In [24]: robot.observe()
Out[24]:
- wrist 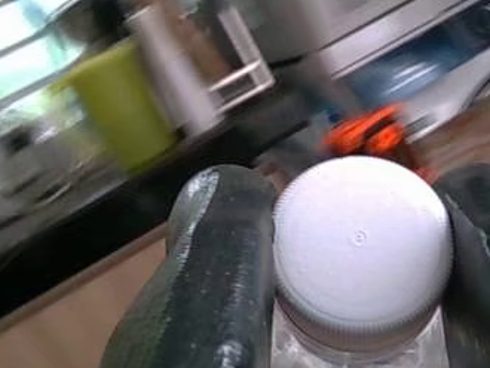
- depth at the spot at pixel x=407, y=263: 8 centimeters
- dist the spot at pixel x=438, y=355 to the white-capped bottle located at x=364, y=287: 3 centimeters
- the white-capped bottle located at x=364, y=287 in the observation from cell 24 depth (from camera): 8 centimeters
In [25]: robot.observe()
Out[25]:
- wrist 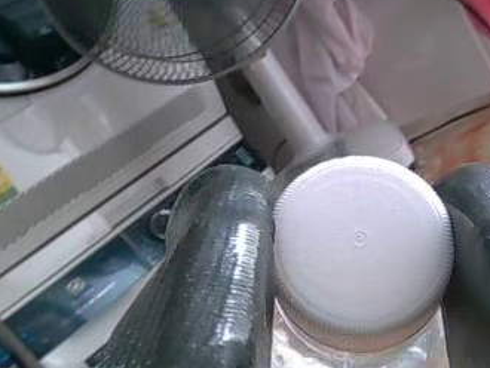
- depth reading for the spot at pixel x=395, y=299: 8 centimeters
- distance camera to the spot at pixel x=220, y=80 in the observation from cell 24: 103 centimeters
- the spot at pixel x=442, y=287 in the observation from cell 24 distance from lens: 8 centimeters
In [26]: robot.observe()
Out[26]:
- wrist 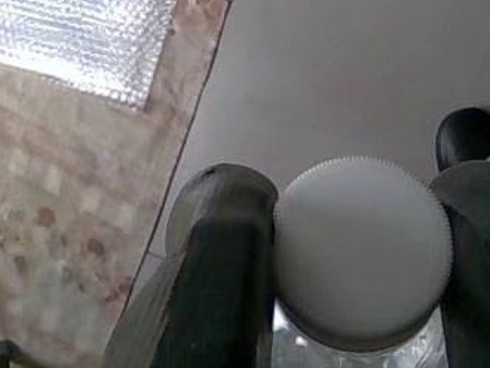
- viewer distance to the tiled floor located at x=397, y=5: 60 centimeters
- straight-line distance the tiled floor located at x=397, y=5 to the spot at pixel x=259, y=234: 58 centimeters
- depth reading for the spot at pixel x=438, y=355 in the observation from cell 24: 10 centimeters
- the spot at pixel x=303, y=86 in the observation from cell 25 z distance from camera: 99 centimeters
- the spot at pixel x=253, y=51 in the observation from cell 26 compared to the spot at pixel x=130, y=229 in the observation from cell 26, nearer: the spot at pixel x=253, y=51 in the observation from cell 26
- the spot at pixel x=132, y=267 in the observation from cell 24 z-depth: 100 centimeters
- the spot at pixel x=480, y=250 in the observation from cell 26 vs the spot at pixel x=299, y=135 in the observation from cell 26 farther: the spot at pixel x=299, y=135 in the observation from cell 26
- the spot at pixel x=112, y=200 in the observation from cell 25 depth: 98 centimeters
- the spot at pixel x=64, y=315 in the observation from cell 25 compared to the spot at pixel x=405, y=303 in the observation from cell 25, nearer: the spot at pixel x=405, y=303 in the observation from cell 25
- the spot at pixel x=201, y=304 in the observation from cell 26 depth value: 6 centimeters
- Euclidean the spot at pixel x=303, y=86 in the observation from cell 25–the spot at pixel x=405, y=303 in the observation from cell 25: 93 centimeters
